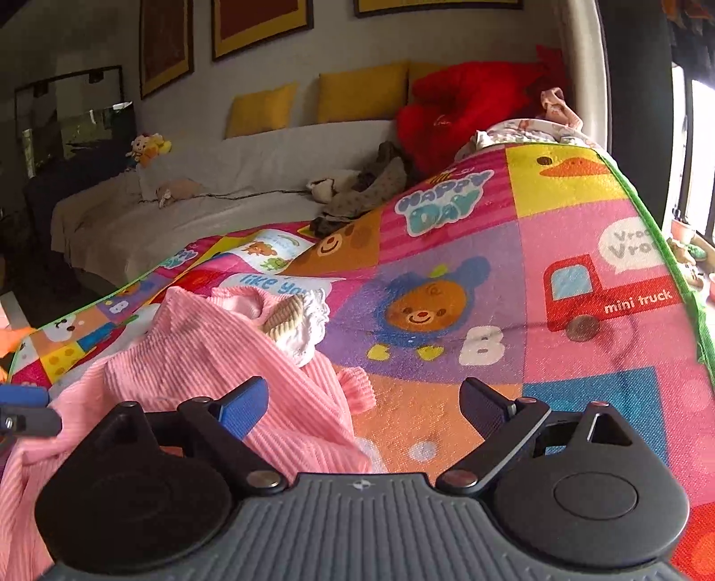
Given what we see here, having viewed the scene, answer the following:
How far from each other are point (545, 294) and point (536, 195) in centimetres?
13.5

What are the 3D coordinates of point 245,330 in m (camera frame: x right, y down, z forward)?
(-0.081, 0.019, 0.220)

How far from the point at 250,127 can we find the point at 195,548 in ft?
5.499

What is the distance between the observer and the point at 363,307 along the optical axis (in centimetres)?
35.4

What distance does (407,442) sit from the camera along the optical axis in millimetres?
201

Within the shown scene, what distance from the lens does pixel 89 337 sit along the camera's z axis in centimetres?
51.0

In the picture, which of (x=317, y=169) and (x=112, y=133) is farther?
(x=112, y=133)

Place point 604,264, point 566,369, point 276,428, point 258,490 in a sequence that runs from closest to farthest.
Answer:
point 258,490 < point 276,428 < point 566,369 < point 604,264

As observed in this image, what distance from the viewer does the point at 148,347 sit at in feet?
0.741

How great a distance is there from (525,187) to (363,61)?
117.9 cm

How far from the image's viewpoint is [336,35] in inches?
43.12

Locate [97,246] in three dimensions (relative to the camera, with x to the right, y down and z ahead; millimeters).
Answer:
(-1208, -258, 1148)

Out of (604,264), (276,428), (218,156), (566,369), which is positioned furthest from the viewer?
(218,156)

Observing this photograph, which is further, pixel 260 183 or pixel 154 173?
pixel 154 173

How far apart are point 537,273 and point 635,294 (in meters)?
0.095

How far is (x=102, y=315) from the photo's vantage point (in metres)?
0.576

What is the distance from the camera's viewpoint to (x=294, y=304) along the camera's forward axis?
0.880 ft

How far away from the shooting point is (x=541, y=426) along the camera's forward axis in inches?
2.93

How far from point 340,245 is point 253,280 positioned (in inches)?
6.11

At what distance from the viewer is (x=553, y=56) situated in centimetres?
60.2

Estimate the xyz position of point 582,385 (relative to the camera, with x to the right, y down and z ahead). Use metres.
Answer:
(0.140, 0.053, 0.174)

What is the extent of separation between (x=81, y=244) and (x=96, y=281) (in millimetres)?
246

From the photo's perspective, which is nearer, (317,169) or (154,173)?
(317,169)
